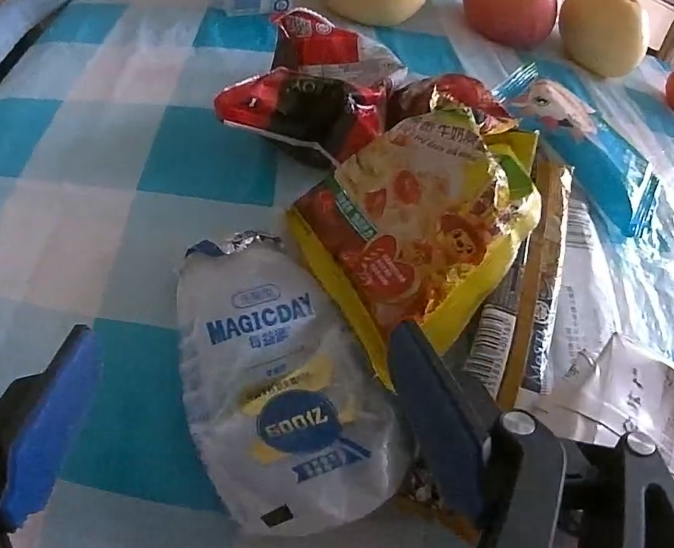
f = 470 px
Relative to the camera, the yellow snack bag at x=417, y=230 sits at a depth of 5.5 inches.
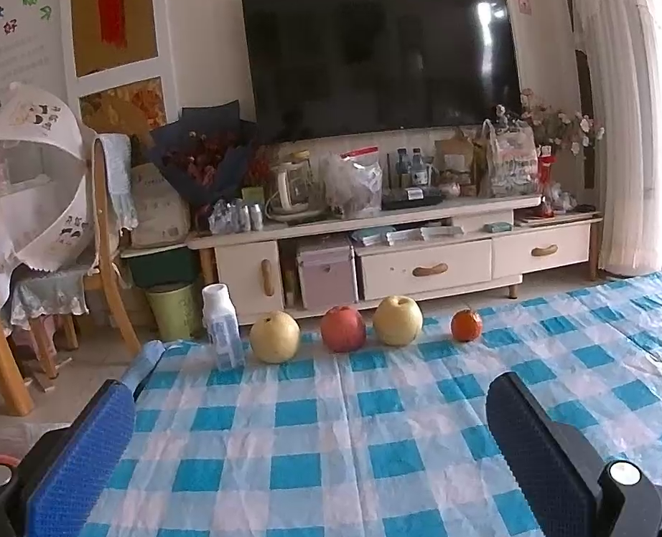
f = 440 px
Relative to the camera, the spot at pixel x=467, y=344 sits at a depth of 26.6 inches.
